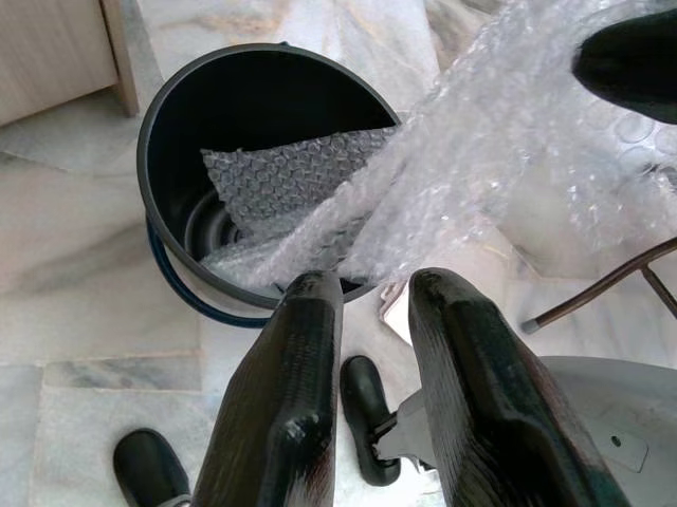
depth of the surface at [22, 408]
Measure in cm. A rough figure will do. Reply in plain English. The surface at [22, 408] sits 53 cm from the camera.
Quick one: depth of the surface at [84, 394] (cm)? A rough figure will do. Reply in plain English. The surface at [84, 394] appears at a camera distance of 56 cm.
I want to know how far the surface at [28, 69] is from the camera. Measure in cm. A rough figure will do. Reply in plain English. The surface at [28, 69] sits 47 cm from the camera.
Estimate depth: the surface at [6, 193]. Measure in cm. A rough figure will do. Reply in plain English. From the viewpoint of this photo, the surface at [6, 193] is 59 cm away.
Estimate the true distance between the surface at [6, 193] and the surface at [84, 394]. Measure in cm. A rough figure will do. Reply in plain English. A straight line from the surface at [6, 193] to the surface at [84, 394] would be 30 cm long.
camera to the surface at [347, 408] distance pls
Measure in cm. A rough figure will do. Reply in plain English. The distance from the camera to the surface at [347, 408] is 66 cm.
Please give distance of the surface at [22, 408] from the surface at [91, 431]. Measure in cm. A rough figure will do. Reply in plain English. distance from the surface at [22, 408] to the surface at [91, 431] is roughly 9 cm
